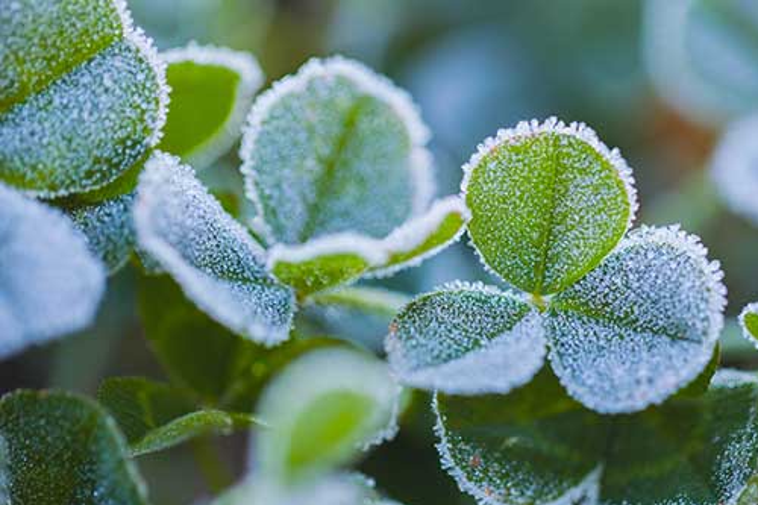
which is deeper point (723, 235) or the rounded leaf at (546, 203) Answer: point (723, 235)
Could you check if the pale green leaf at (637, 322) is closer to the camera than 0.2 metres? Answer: yes
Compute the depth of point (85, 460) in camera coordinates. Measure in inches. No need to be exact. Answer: 4 inches
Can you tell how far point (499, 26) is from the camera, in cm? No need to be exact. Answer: 19 centimetres
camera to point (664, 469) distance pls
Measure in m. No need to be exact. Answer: 0.11 metres
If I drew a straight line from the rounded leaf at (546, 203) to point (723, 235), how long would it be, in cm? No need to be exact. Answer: 6 centimetres
